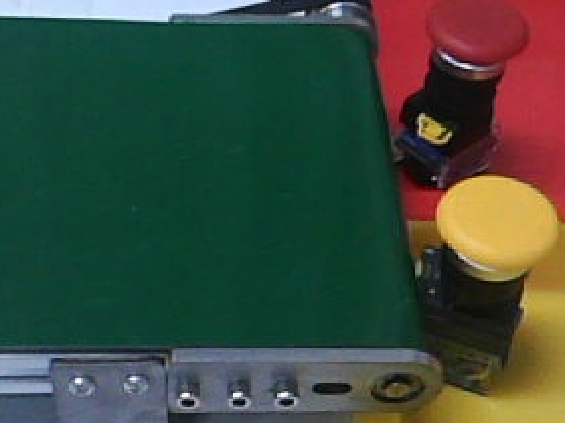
the yellow cap at (499, 221) span across: 3.5 cm
